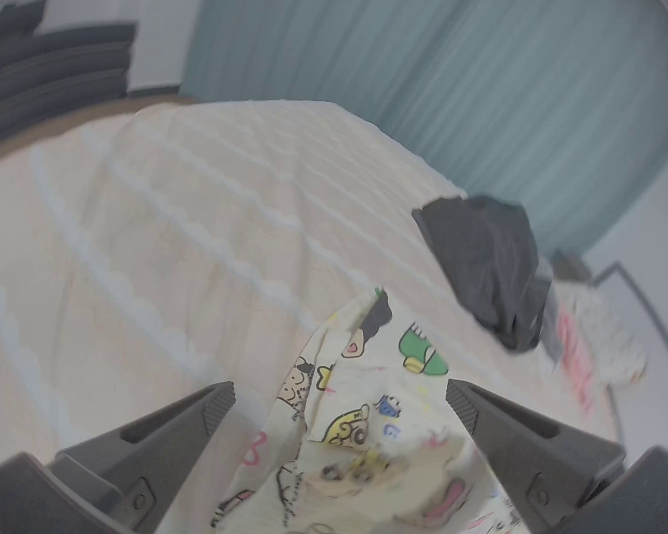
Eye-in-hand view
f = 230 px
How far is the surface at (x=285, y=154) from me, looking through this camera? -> 340 millimeters
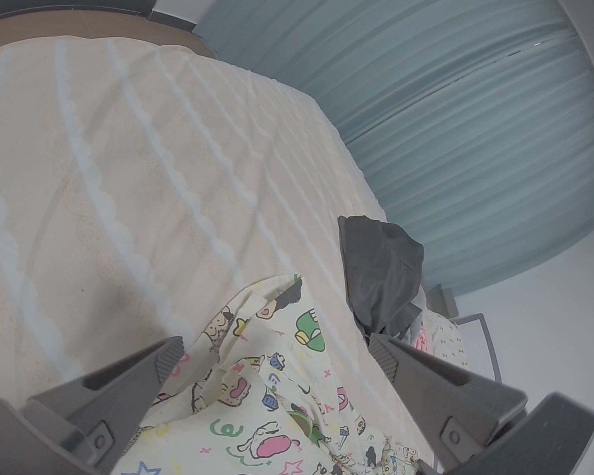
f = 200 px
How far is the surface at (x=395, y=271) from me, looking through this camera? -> 379 millimeters
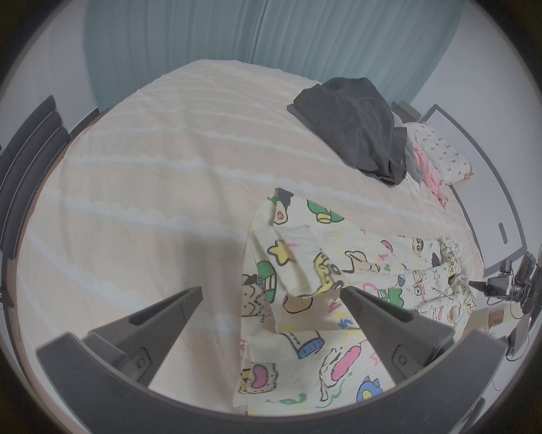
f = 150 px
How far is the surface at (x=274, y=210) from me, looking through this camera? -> 157 millimeters
